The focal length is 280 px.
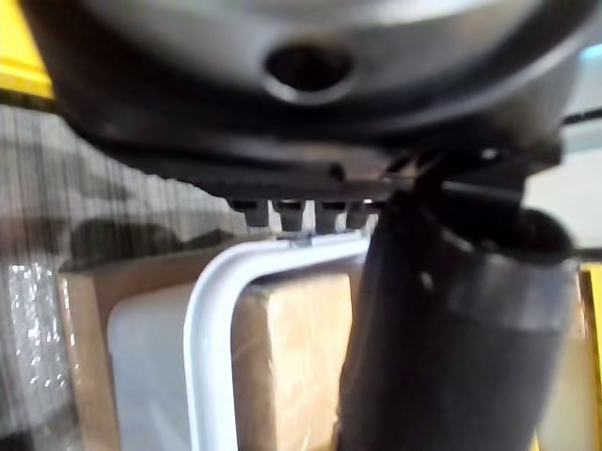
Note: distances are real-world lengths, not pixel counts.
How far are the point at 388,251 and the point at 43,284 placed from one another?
0.725m

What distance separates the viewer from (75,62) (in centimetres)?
4.2

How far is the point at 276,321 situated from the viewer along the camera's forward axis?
0.825 feet

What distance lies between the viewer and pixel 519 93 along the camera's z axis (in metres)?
0.043

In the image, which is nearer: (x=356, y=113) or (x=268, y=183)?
(x=356, y=113)

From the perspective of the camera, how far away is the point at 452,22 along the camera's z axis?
3.7 centimetres

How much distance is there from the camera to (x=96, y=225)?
61.5 centimetres

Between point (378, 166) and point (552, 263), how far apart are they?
1.29 inches

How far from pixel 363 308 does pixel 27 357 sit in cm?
73.4

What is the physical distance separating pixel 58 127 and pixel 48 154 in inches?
2.42

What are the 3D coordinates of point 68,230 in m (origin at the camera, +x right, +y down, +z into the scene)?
(-0.499, -0.025, 0.576)

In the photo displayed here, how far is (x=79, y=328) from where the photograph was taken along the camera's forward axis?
0.524m

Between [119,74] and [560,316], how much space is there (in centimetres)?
7.9

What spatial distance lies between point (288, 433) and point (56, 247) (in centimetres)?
60.0

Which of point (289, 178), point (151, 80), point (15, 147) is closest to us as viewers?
point (151, 80)

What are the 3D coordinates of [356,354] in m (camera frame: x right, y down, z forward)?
(0.010, 0.026, 0.065)

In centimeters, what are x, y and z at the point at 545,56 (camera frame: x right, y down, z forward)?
(3.3, -2.7, 4.0)

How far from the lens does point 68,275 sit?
515 mm

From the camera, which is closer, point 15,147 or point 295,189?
point 295,189

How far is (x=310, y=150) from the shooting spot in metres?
0.052

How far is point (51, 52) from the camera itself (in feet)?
0.134

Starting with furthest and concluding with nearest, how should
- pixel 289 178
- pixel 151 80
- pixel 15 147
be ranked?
pixel 15 147 > pixel 289 178 > pixel 151 80
